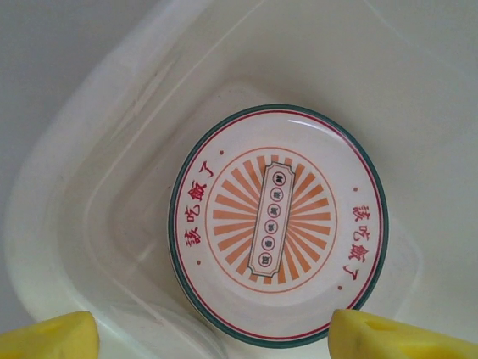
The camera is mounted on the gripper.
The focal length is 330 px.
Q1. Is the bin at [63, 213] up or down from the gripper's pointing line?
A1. up

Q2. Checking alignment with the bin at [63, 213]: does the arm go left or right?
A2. left

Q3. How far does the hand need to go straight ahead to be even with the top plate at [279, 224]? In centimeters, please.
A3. 15.5 centimeters

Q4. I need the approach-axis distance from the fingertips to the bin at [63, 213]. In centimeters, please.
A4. 2.0 centimeters

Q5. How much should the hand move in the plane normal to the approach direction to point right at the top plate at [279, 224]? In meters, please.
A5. right 0.053 meters and down 0.054 meters

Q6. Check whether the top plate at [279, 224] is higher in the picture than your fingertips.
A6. yes

